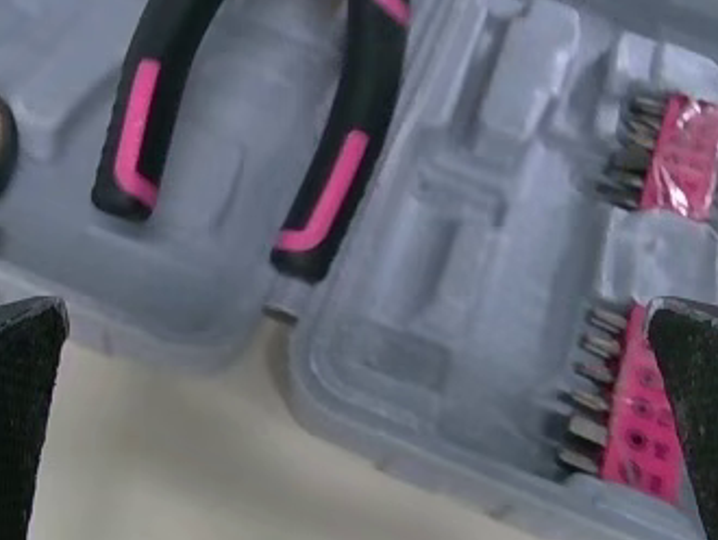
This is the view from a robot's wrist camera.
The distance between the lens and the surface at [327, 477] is 17.4 cm.
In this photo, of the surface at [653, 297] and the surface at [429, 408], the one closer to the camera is the surface at [429, 408].
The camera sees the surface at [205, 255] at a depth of 19.0 cm.
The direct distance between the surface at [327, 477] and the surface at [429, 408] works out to 2.6 cm.
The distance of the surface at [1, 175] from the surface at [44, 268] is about 2.6 cm.
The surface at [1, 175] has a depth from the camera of 18.6 cm.
